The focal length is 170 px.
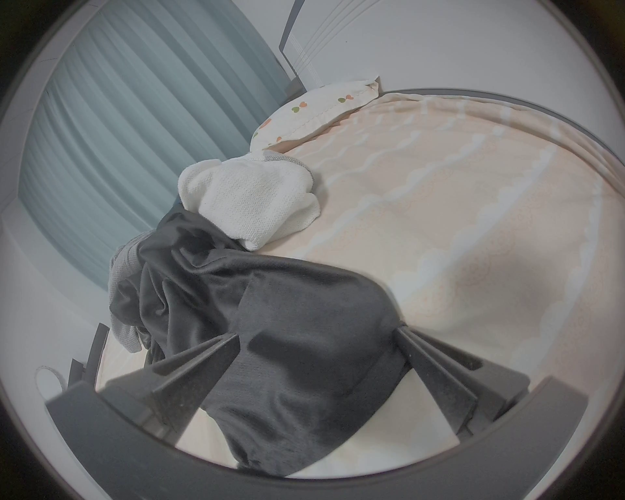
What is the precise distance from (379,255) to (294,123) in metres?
0.443

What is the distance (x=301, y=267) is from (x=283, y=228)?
0.211ft

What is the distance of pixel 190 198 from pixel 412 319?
22.6 centimetres

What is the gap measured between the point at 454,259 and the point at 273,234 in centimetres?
15.2

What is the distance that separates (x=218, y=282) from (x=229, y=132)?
4.477ft

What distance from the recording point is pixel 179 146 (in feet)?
3.117

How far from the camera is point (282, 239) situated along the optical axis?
18.4cm

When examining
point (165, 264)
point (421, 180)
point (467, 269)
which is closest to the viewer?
point (467, 269)

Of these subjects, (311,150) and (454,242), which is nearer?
(454,242)

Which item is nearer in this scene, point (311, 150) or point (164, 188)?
point (311, 150)

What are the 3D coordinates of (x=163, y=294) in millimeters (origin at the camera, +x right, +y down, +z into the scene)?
(-170, 51, 152)

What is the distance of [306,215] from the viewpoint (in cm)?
17.1

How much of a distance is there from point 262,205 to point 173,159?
58.29 inches

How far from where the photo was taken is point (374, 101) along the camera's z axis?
340mm

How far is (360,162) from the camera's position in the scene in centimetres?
20.8

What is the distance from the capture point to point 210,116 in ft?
2.958

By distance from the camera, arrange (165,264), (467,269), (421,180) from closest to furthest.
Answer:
(467,269)
(421,180)
(165,264)

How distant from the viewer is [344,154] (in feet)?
0.811

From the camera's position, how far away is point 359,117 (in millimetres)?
341

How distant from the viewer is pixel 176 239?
16.7cm

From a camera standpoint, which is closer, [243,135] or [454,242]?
[454,242]

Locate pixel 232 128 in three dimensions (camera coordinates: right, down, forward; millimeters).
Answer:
(-587, -902, 1020)

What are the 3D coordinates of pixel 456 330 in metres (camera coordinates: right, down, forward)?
(0.073, 0.041, 0.064)
